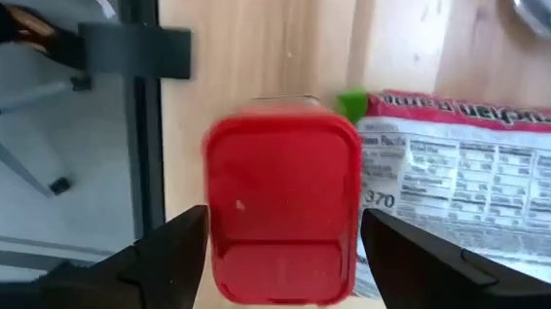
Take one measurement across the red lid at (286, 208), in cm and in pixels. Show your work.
Actual size ≈ 4.4 cm
Edge pixels: (210, 208), (357, 208)
Size in the image = 357 - 210 = 147 px
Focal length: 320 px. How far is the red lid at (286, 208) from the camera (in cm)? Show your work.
Depth = focal length · actual size / size in the image = 320 · 4.4 / 147 = 9.6 cm
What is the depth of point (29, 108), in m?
1.064
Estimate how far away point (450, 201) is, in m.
0.129
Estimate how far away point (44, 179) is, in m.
1.137
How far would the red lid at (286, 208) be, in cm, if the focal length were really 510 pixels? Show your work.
Depth = focal length · actual size / size in the image = 510 · 4.4 / 147 = 15.3 cm
